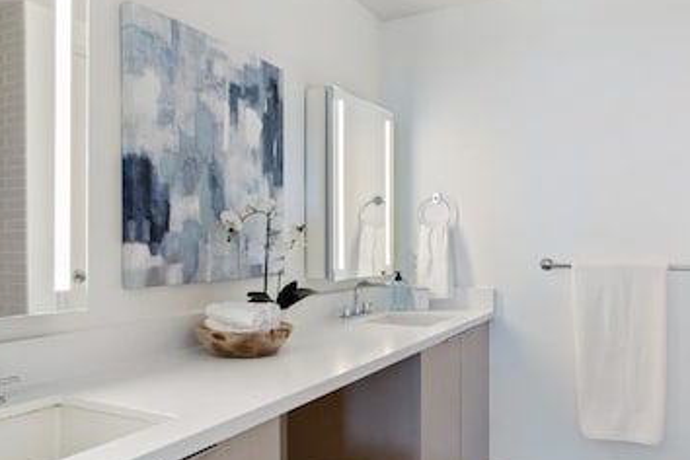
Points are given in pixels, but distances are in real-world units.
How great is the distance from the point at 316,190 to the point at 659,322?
146 centimetres

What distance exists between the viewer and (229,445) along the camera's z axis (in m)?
1.23

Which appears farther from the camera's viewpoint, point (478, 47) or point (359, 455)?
point (478, 47)

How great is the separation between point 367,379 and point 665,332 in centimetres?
130

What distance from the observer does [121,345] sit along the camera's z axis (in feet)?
5.50

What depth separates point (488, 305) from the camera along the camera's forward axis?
120 inches

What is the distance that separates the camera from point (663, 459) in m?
2.75

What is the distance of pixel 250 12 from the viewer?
89.9 inches

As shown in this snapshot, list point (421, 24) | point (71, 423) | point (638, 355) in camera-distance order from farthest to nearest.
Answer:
point (421, 24) → point (638, 355) → point (71, 423)

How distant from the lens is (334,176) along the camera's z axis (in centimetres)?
274

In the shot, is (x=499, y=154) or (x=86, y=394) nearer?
(x=86, y=394)

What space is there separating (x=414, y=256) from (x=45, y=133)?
2079 mm

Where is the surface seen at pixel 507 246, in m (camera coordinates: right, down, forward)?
(0.73, 0.08, 3.04)

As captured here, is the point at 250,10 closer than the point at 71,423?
No

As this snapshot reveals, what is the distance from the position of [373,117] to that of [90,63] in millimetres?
1593

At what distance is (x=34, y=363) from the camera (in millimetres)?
1434

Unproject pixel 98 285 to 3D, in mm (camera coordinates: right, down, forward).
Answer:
(-636, 143, 1632)

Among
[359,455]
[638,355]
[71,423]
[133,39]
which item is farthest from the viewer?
[638,355]

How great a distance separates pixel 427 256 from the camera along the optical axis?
3092 millimetres

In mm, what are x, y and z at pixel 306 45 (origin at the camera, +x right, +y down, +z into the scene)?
(-159, -741, 2655)

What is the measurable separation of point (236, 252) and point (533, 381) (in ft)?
5.21

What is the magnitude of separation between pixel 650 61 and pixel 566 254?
856mm

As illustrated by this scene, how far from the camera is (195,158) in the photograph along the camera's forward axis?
1945 mm
